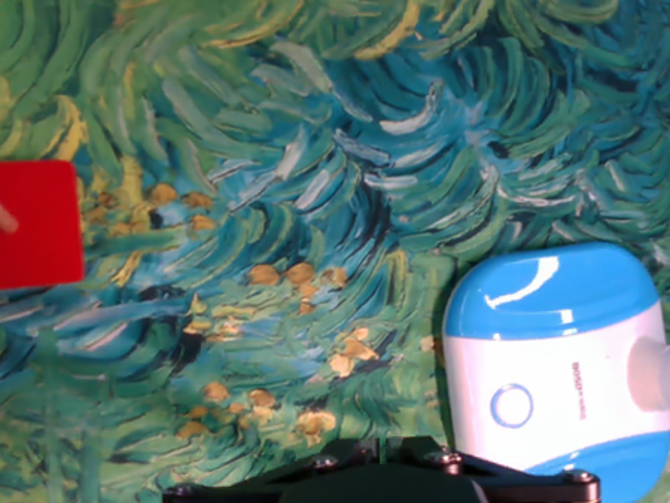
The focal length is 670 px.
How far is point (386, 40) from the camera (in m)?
0.403
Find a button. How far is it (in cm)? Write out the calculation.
Location: (509, 399)
Edge pixels: (512, 384), (512, 427)
Apparent span = 427 - 384 = 43 px
Actual span ≈ 2.5 cm
Distance from the camera = focal length × actual span / apparent span = 670 × 2.5 / 43 = 39.0 cm
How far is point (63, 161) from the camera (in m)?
0.331
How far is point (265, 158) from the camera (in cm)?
37.4
